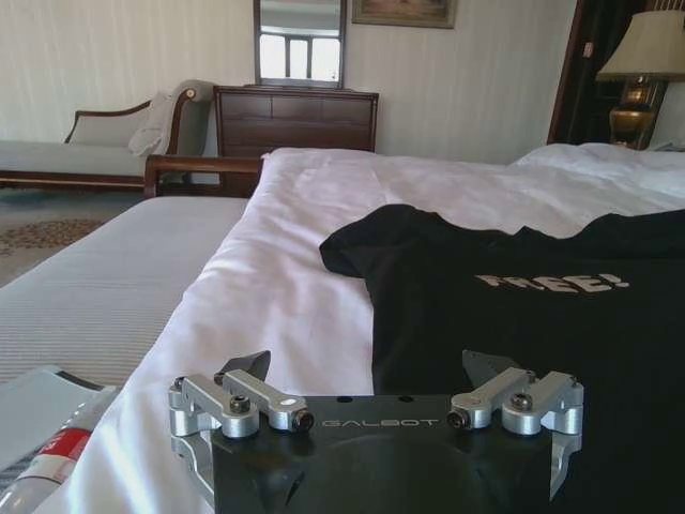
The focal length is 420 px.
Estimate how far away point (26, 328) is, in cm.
69.2
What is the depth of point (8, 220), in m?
2.651
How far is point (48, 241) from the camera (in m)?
2.358
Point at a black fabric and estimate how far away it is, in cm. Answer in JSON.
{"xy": [589, 304], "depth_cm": 46.4}
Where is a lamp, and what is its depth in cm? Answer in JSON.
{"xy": [650, 53], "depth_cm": 214.1}
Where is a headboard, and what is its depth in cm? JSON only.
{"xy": [260, 120], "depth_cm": 300.0}
